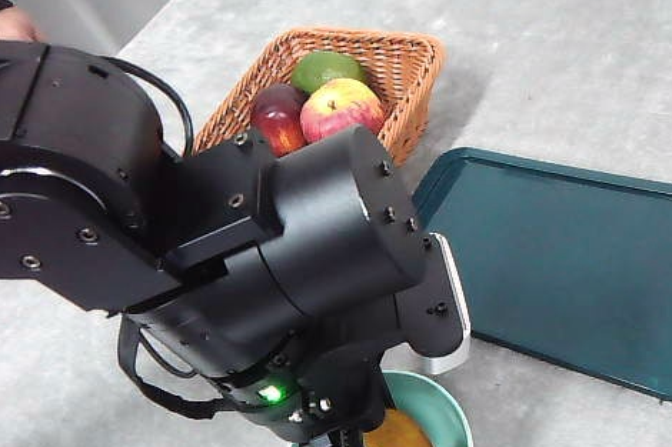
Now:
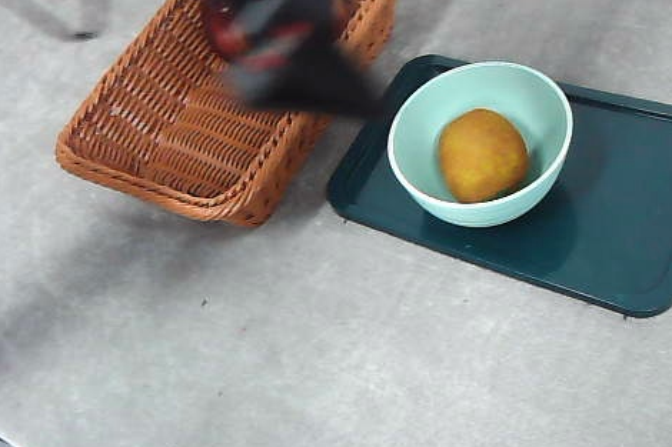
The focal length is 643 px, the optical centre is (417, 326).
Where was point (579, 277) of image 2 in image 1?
[612, 360]
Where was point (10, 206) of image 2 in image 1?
hidden
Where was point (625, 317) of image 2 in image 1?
[661, 402]
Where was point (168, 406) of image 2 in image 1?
out of view
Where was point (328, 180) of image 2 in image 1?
hidden
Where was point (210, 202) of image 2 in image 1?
hidden
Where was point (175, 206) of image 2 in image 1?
hidden
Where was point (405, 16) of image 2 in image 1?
[439, 111]
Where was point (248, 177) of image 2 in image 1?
hidden
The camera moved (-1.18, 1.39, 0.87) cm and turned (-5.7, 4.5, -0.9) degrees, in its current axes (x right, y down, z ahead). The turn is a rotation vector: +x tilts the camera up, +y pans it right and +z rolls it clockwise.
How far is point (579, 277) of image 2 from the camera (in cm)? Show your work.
In image 1: (612, 360)
Lens distortion: small
Corrected for the turn = (612, 360) rotated by (5.7, -4.5, 0.9) degrees = (558, 299)
Parallax in y = 299 - 277 = 22 px
Pixels from centre = 299 - 326 = -27 px
Depth = (focal length * move down - pixels from centre * move ahead) / parallax = (643 * 1.39 - (-27) * 0.87) / 22 = (893.77 - (-23.49)) / 22 = 917.26 / 22 = 41.7 cm
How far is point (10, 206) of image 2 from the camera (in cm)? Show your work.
In image 1: hidden, so can't triangulate
Estimated depth ≈ 57.7 cm
